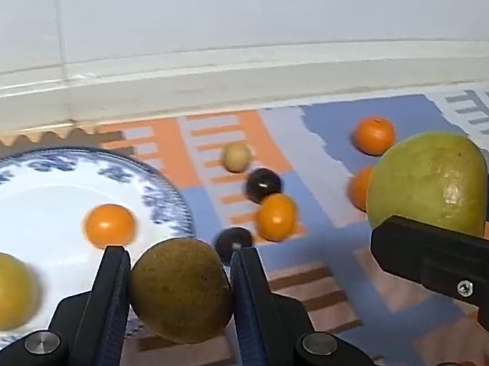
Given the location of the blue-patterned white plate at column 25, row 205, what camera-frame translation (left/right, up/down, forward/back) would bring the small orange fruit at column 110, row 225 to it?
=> Left 7.9 centimeters, up 0.5 centimeters and forward 4.8 centimeters.
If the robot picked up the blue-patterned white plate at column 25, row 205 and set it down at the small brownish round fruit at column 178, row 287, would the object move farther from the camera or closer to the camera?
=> Closer.
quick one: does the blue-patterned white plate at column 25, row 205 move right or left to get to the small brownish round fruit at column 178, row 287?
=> Right.
